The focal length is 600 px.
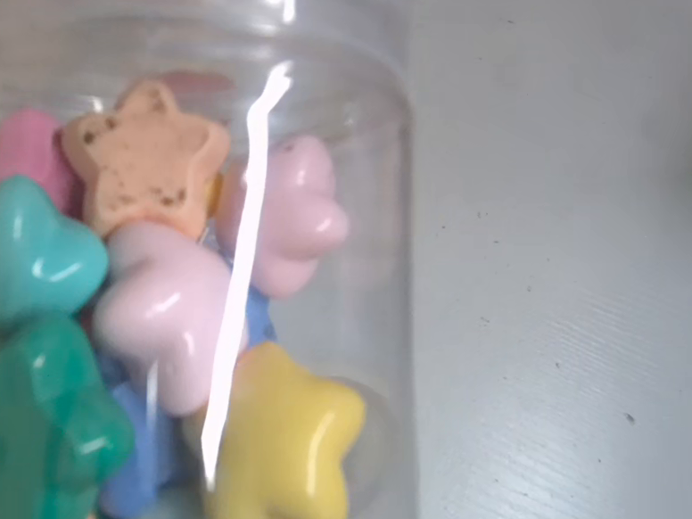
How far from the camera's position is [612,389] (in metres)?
0.409

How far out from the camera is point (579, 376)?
0.408 m

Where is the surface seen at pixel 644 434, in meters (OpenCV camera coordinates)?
(0.158, 0.093, 0.401)

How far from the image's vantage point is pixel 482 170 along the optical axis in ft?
1.511

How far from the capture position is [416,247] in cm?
42.2

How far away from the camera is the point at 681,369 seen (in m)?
0.424

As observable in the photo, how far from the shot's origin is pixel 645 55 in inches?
21.09

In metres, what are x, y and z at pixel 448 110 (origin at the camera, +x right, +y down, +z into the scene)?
(0.068, -0.103, 0.478)

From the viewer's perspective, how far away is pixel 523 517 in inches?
14.37

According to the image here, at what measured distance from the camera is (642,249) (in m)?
0.457

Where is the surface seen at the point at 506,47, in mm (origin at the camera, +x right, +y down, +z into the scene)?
(114, -154, 516)

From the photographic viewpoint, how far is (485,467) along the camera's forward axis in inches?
14.62
